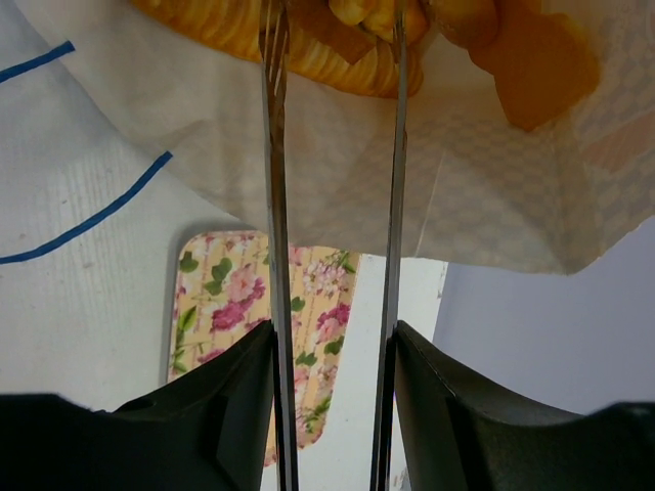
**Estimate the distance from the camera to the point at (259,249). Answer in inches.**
Approx. 15.0 inches.

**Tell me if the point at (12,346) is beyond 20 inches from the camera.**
No.

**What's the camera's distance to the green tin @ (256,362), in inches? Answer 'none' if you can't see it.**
none

